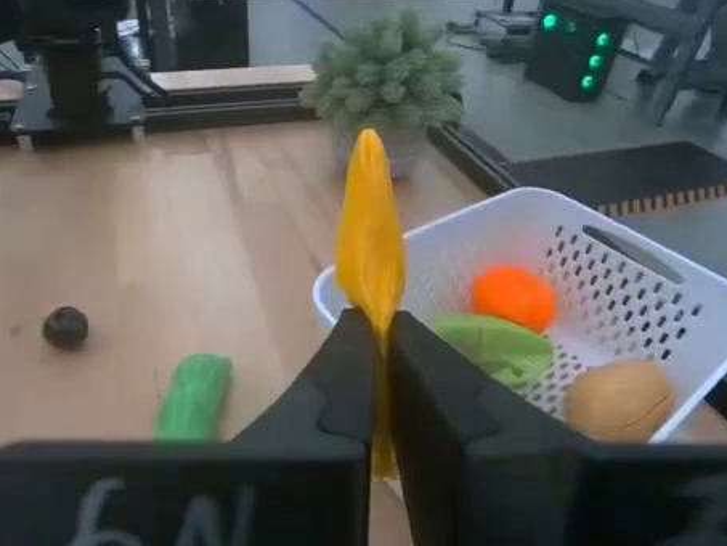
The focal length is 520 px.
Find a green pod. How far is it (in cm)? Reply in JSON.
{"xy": [198, 384], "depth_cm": 27.3}
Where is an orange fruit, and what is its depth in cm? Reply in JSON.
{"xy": [512, 296], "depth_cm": 32.1}
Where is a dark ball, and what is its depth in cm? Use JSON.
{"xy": [66, 323], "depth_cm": 31.2}
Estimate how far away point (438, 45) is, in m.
0.469
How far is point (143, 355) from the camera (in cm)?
32.1
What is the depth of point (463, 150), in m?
0.536
